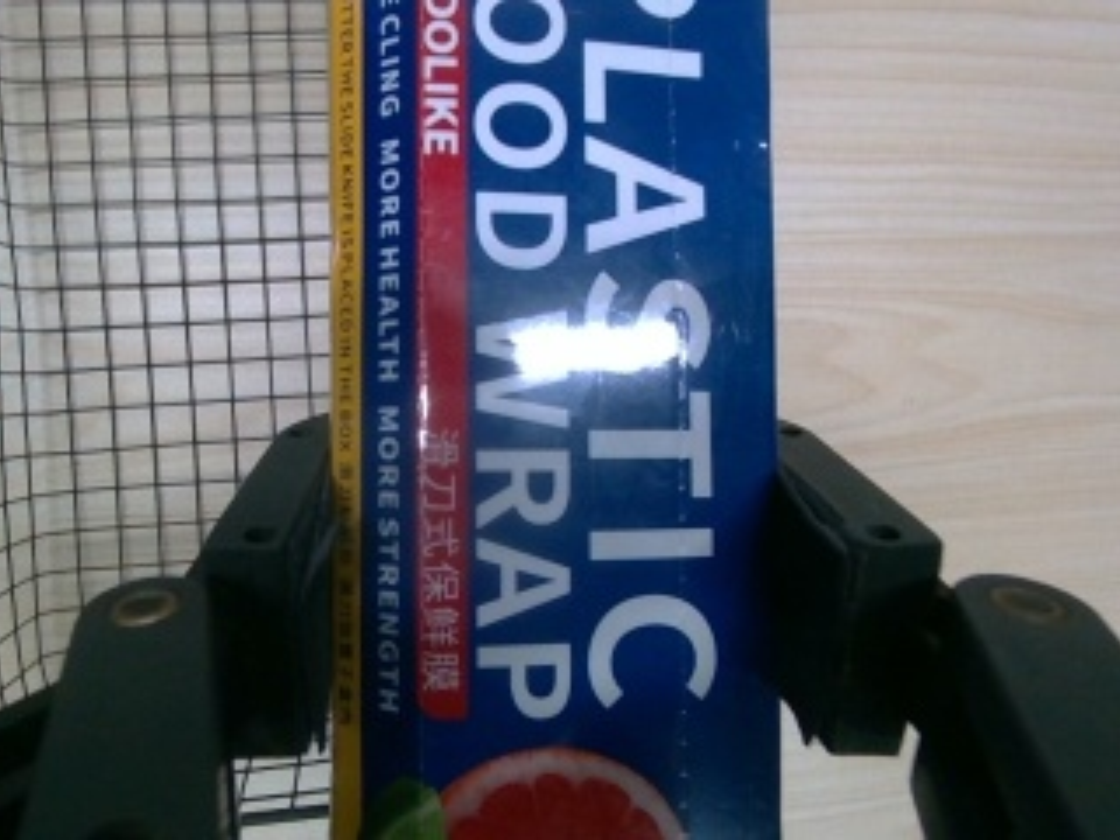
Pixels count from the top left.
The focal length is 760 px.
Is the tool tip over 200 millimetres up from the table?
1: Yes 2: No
2

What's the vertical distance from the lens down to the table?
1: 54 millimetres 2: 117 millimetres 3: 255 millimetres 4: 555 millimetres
3

